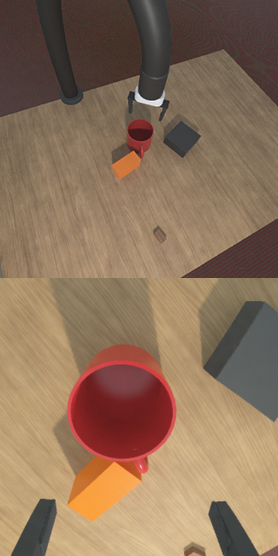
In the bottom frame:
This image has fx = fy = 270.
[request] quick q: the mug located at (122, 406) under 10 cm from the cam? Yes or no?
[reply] No.
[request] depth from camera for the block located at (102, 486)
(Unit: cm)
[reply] Approx. 28.0 cm.
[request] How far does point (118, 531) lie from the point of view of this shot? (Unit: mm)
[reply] Approx. 389 mm.
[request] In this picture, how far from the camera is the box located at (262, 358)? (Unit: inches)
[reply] Approx. 9.5 in.
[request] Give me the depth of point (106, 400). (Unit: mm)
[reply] Approx. 299 mm.
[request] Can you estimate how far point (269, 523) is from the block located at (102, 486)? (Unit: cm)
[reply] Approx. 31.1 cm.
